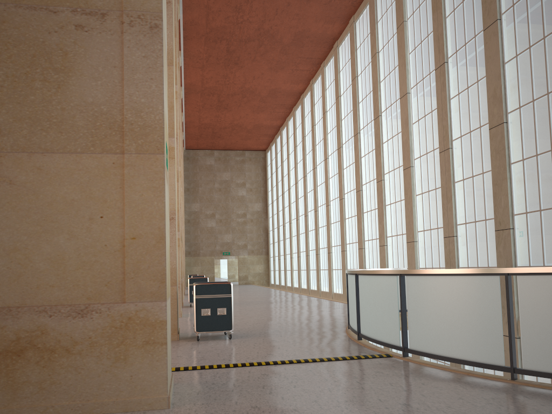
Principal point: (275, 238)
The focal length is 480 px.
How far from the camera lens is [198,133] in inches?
2119

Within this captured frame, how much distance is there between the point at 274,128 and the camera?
2071 inches

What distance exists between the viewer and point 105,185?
6.60 meters

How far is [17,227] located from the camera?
6359 millimetres

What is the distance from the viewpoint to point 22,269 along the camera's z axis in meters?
6.34

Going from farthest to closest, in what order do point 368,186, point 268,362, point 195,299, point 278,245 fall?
point 278,245 > point 368,186 > point 195,299 > point 268,362

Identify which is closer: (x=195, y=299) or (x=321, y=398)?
(x=321, y=398)

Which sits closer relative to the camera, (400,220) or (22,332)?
(22,332)

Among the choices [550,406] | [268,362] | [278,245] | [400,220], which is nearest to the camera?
[550,406]

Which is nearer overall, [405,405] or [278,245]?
[405,405]

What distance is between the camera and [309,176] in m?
41.1

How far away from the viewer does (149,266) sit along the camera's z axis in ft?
21.7

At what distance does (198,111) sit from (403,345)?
40675 mm

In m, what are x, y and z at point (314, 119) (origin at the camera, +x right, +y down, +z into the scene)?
(3.09, -9.63, 38.83)

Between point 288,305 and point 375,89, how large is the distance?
12.7 meters

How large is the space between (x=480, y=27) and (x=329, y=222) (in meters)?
19.3

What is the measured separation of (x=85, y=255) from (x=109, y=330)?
1.06m

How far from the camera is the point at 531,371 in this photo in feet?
23.7

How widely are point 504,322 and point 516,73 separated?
26.6 feet

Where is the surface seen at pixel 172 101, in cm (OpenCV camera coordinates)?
(-290, -384, 1341)

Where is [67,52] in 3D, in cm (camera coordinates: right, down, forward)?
(-290, -259, 663)

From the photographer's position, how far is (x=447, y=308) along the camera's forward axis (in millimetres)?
8507

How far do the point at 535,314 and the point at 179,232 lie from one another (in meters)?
14.8
